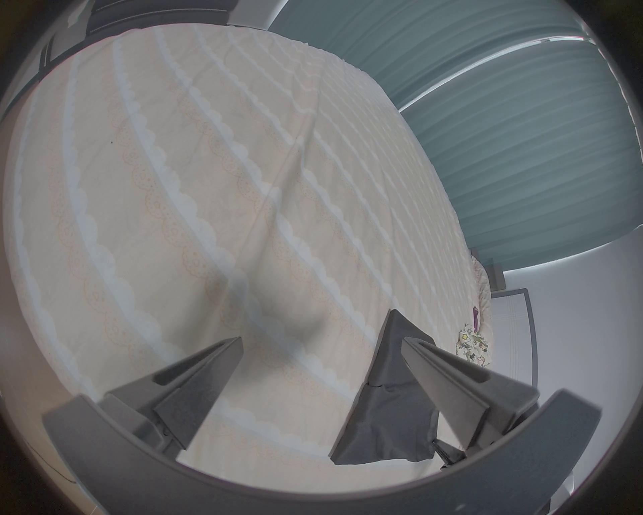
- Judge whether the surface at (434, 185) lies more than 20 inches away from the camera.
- Yes
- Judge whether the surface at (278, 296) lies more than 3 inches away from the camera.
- Yes
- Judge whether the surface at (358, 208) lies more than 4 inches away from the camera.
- Yes
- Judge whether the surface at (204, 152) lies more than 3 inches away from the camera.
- Yes
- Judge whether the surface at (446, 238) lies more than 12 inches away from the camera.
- Yes
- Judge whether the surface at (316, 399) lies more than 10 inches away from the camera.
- No
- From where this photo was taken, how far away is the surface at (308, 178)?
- Around 8 inches
